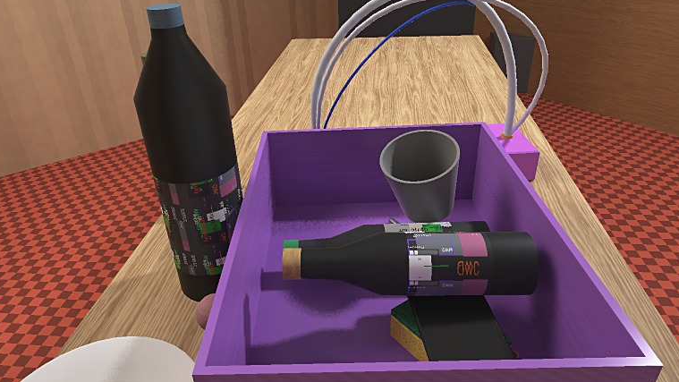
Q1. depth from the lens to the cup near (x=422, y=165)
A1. 0.6 m.

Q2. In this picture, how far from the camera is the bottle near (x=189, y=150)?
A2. 0.4 m.

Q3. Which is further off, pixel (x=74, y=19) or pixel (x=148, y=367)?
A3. Pixel (x=74, y=19).

